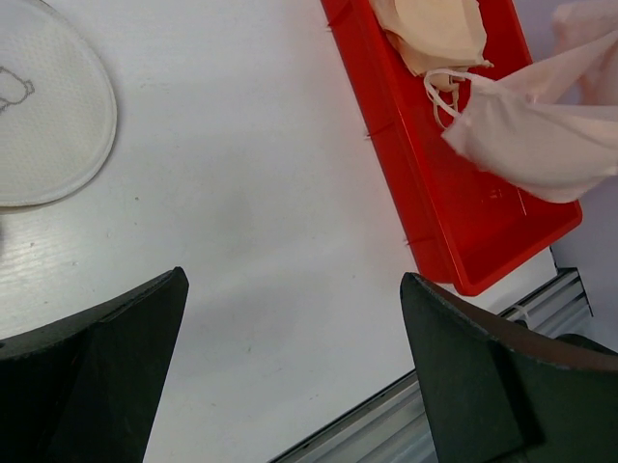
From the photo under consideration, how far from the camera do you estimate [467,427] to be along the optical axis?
0.088 meters

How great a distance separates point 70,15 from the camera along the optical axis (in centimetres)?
33.7

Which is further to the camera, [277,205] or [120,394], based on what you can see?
[277,205]

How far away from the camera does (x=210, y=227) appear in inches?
14.64

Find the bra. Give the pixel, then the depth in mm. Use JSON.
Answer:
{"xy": [541, 135], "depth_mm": 342}

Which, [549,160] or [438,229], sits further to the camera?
[438,229]

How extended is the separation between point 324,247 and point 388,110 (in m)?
0.171

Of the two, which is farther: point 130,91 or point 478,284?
point 478,284

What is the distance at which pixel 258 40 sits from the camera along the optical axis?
0.424 m

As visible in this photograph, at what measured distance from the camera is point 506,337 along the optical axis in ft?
0.274

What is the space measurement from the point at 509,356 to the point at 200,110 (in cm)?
37.4

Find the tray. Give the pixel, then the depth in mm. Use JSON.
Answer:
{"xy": [386, 145], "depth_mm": 454}

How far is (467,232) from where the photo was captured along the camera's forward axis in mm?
543

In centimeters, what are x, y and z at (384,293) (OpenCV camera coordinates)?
(9.4, 7.3, 46.1)

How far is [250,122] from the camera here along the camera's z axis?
1.334 feet

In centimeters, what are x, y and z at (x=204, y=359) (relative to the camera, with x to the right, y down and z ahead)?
(-9.7, 11.8, 35.3)

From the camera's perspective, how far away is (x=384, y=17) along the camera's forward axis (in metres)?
0.482

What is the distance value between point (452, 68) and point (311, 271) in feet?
1.136

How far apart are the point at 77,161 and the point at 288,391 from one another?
0.293 metres

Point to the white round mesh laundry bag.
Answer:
(43, 107)
